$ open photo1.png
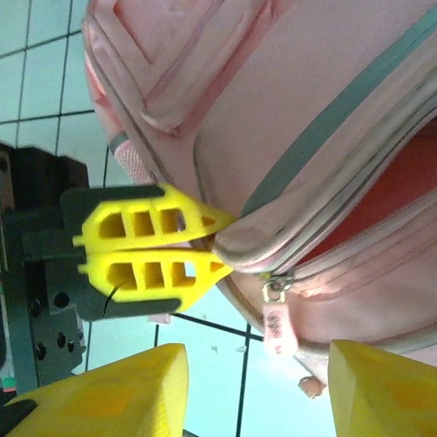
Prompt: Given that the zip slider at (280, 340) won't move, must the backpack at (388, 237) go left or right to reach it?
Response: left

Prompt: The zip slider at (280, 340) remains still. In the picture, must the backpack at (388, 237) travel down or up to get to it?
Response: down

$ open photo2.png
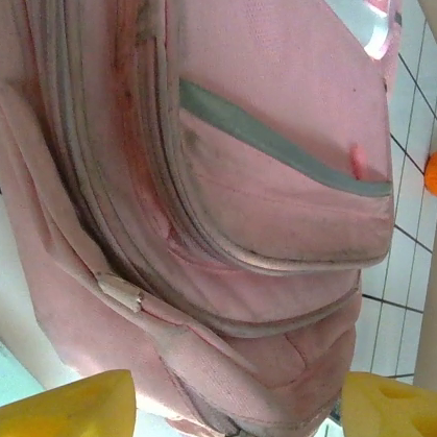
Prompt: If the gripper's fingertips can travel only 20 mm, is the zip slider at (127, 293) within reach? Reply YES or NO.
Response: NO

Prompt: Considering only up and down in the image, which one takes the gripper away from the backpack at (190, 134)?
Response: down

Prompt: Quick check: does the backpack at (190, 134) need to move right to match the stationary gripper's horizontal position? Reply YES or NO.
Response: YES

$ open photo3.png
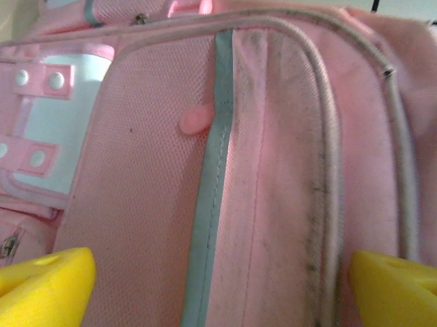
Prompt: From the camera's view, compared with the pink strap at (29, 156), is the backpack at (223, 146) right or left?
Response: right

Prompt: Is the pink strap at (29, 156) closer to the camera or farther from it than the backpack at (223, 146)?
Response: farther

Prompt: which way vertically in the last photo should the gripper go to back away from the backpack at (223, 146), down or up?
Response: down

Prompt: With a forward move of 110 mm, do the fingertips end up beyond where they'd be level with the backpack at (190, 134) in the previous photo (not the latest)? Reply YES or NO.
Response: YES

